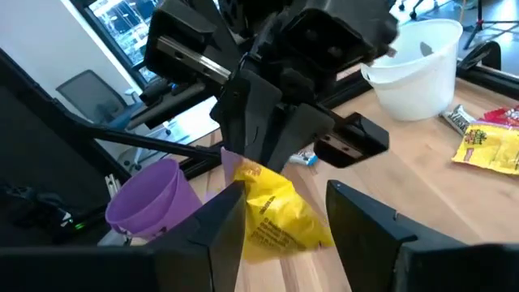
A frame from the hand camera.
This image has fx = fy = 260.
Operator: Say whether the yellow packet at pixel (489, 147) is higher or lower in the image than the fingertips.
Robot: higher
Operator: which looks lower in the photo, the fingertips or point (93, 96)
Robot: the fingertips
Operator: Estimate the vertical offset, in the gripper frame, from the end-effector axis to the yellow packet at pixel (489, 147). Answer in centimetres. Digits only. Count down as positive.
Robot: 6.3
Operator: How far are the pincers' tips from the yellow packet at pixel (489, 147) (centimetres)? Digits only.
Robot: 35.8
